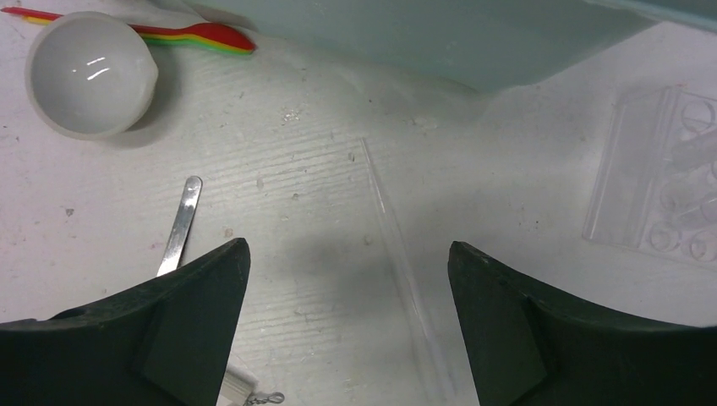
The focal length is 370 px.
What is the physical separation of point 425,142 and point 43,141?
218 mm

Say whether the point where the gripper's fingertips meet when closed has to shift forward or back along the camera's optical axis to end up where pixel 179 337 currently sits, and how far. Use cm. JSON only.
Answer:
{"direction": "back", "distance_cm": 6.1}

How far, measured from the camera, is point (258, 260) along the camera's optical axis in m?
0.205

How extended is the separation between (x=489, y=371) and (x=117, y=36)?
225mm

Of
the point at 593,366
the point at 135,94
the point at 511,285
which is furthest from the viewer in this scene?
the point at 135,94

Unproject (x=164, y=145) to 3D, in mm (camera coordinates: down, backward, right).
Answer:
(-32, -206, -108)

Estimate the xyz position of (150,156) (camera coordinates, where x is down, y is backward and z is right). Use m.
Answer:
(-0.026, -0.207, -0.117)

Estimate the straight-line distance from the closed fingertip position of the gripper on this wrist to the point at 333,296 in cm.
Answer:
6.5

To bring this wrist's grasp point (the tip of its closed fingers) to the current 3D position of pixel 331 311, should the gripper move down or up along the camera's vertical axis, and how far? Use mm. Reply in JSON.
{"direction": "down", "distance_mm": 43}

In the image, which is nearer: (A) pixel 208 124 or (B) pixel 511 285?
(B) pixel 511 285

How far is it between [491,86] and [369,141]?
0.068 metres

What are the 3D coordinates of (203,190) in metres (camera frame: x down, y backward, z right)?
(-0.007, -0.206, -0.086)

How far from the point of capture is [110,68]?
19.0cm

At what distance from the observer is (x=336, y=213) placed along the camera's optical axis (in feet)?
0.668

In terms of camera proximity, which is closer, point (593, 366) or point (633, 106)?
point (593, 366)

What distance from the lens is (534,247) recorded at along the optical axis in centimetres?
20.0

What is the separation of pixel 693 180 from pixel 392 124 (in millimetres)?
166

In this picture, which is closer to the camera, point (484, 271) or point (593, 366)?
point (593, 366)

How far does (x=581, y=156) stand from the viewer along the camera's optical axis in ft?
0.652

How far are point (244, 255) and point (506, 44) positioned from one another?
4.81 inches

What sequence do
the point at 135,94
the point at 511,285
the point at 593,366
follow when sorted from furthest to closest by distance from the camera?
the point at 135,94 → the point at 511,285 → the point at 593,366

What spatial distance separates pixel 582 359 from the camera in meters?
0.063

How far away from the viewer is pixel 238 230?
206mm

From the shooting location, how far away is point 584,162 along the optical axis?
199 millimetres

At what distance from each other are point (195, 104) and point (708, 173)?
283 mm

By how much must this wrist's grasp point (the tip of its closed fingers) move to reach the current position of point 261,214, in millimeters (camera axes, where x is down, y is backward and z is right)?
(-12, -56, -50)

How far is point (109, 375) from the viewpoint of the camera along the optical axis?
0.063m
